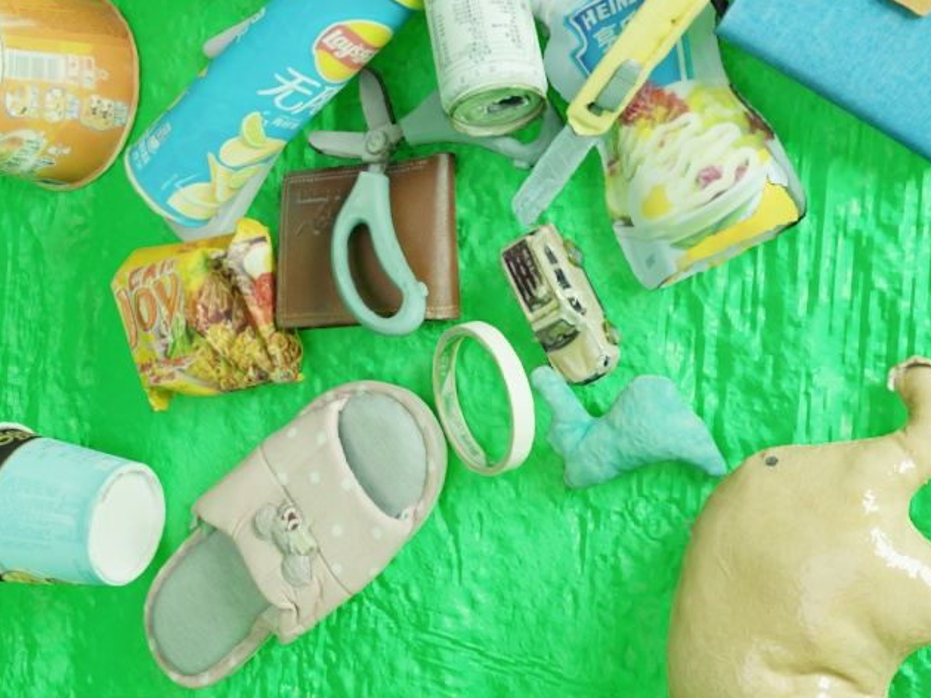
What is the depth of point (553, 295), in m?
0.732
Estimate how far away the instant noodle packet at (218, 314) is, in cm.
87.5
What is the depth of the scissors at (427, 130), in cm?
77.7
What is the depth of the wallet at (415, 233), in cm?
82.1
